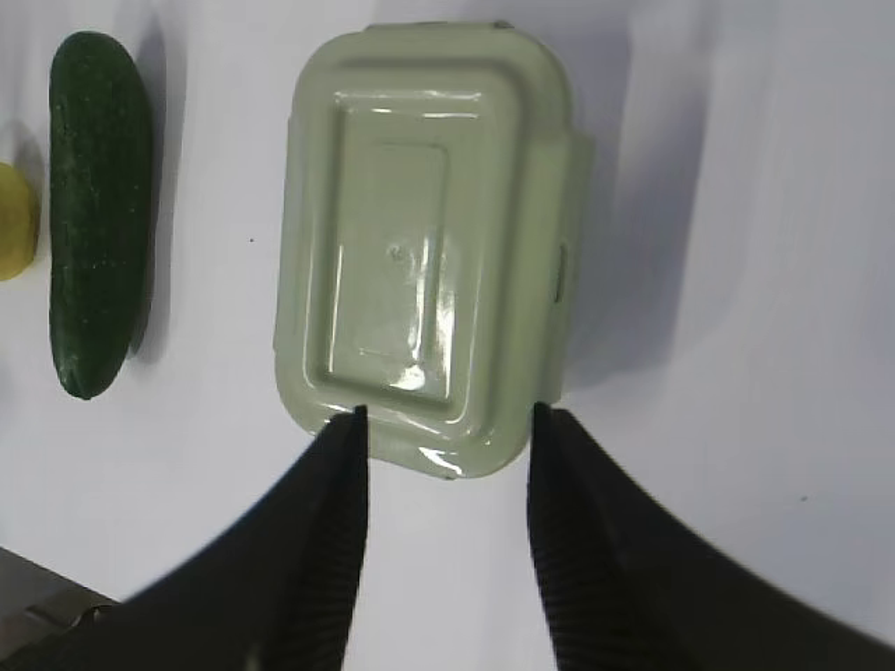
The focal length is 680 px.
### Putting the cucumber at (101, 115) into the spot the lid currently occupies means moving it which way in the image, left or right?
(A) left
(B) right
(B)

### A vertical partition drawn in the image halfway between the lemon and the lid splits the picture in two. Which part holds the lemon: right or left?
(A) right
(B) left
(B)

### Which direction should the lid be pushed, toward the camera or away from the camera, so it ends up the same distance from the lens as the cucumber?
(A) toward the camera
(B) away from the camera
(B)

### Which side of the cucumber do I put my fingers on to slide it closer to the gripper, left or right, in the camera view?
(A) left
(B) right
(A)

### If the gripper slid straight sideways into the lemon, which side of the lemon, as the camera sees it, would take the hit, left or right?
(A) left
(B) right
(B)

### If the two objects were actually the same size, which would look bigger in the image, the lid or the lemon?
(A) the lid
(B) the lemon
(A)

